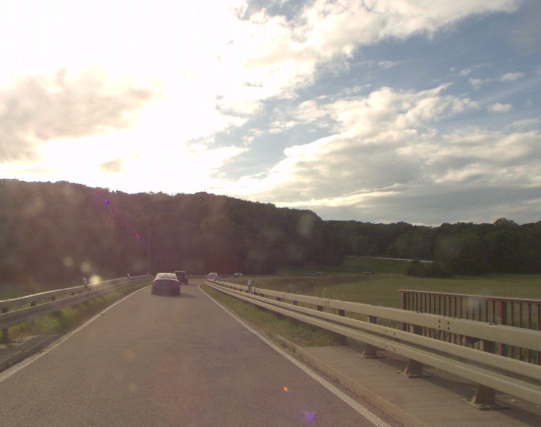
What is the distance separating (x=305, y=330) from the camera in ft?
34.1

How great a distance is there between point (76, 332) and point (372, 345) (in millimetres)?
6521

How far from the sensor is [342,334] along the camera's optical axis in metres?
8.82

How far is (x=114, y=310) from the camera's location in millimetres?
14933

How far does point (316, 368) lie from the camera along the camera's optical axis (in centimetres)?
674

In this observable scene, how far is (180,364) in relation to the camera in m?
6.69

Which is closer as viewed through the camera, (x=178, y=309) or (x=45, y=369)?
(x=45, y=369)

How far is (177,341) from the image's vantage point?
8.85m

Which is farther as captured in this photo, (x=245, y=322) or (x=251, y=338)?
(x=245, y=322)

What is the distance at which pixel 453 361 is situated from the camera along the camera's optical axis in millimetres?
4858

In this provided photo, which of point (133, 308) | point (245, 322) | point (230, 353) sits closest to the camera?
point (230, 353)

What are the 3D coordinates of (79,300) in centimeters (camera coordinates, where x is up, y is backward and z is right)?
(-308, -1503, -689)

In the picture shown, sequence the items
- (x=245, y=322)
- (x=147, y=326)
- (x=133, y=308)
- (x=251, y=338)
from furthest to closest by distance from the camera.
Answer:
(x=133, y=308), (x=245, y=322), (x=147, y=326), (x=251, y=338)

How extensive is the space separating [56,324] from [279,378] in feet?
22.7

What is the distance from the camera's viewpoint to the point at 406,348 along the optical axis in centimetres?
578

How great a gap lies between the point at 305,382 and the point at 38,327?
7234mm

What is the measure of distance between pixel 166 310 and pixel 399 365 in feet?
35.1

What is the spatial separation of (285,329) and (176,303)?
9155 mm

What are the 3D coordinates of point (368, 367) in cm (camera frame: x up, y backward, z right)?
(-209, -631, 129)

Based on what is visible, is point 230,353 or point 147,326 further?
point 147,326

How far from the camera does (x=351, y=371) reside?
6066 mm

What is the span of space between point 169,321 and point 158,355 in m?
5.15

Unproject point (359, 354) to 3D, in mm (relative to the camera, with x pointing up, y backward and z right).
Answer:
(-2198, -7244, 1350)
